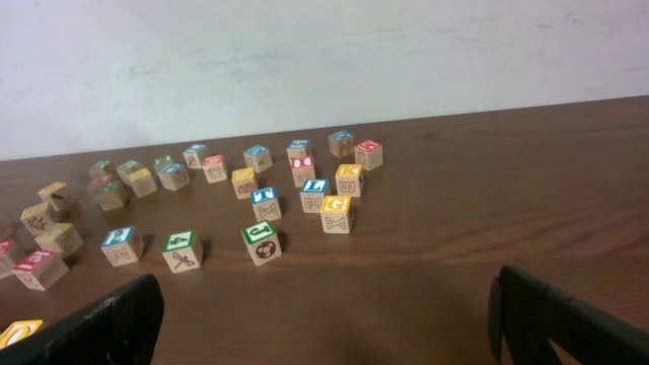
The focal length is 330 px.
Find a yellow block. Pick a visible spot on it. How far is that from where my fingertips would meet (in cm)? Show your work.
Where the fingertips would meet: at (320, 301), depth ≈ 9.5 cm
Yellow block: at (337, 203), depth ≈ 35.5 cm
Ahead = object depth − fingertip depth = 35.5 − 9.5 = 26.0 cm
Right of the fingertips ≈ 1.7 cm
Down from the fingertips ≈ -1.1 cm
Distance = √(ahead² + right² + down²) = √(26.0² + 1.7² + (-1.1)²) = 26.1 cm
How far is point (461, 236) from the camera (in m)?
0.329
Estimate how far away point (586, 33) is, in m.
0.507
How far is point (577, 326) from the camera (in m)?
0.066
